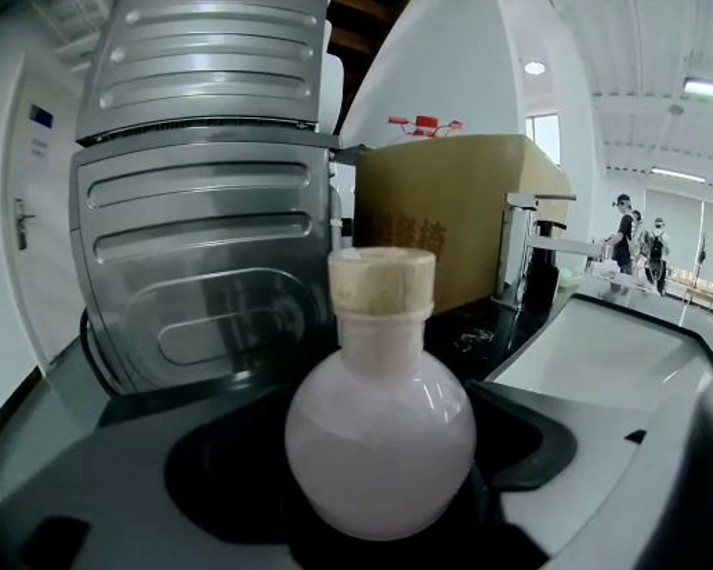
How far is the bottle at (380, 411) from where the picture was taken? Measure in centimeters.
Approximately 7.0 centimeters.
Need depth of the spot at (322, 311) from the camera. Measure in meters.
The camera is 0.466 meters from the spot at (322, 311).
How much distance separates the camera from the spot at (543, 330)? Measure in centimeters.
Roughly 20.4 centimeters.
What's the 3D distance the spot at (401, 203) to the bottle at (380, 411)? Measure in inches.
Looks like 20.3 inches.
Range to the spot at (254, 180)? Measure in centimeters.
Its depth is about 33.1 centimeters.
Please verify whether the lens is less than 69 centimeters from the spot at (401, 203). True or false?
True
